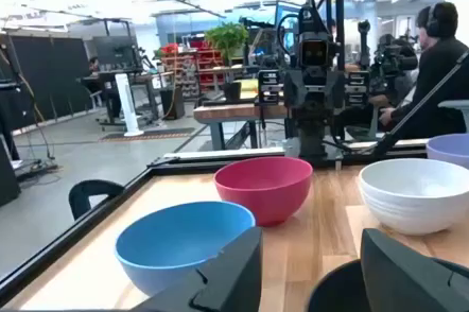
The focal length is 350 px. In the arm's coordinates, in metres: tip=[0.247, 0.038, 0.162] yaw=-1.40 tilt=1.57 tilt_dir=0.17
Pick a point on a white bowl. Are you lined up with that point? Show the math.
White bowl: at (405, 198)
Going straight down, the gripper lands: below the picture
Gap right in the picture ≈ 0.120 m
Gap up in the picture ≈ 0.280 m
Picture right, in the arm's axes = (cos(yaw), sin(yaw)) = (cos(-1.40), sin(-1.40)) = (0.170, -0.985)
Picture up, in the arm's axes = (-sin(yaw), cos(yaw)) = (0.985, 0.170)
Move = gap right × picture right + gap up × picture up = 0.120 × (0.170, -0.985) + 0.280 × (0.985, 0.170) = (0.296, -0.071) m
Target = tip + move = (0.247, 0.038) + (0.296, -0.071) = (0.543, -0.033) m
Distance to move = √(0.296² + (-0.071)²) = 0.304 m
Lined up (within 0.02 m)? 0.304 ≥ 0.02, so no
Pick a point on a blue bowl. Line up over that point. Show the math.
Blue bowl: at (181, 235)
Going straight down, the gripper lands: below the picture
Gap right in the picture ≈ -0.152 m
Gap up in the picture ≈ 0.281 m
Picture right, in the arm's axes = (cos(yaw), sin(yaw)) = (cos(-1.40), sin(-1.40)) = (0.170, -0.985)
Picture up, in the arm's axes = (-sin(yaw), cos(yaw)) = (0.985, 0.170)
Move = gap right × picture right + gap up × picture up = -0.152 × (0.170, -0.985) + 0.281 × (0.985, 0.170) = (0.251, 0.197) m
Target = tip + move = (0.247, 0.038) + (0.251, 0.197) = (0.498, 0.235) m
Distance to move = √(0.251² + 0.197²) = 0.319 m
Lined up already (within 0.02 m)? 0.319 ≥ 0.02, so no
